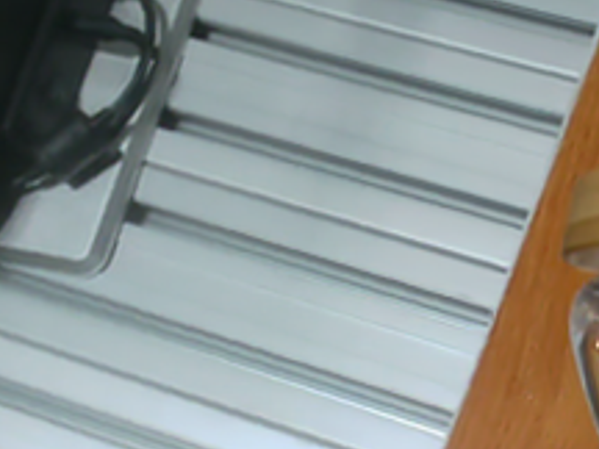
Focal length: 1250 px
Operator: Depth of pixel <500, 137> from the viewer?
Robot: 52.3 cm
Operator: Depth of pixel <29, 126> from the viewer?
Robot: 54.7 cm
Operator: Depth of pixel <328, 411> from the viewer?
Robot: 49.5 cm
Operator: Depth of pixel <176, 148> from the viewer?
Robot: 56.4 cm
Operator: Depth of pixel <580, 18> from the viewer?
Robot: 53.5 cm
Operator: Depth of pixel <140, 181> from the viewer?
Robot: 56.2 cm
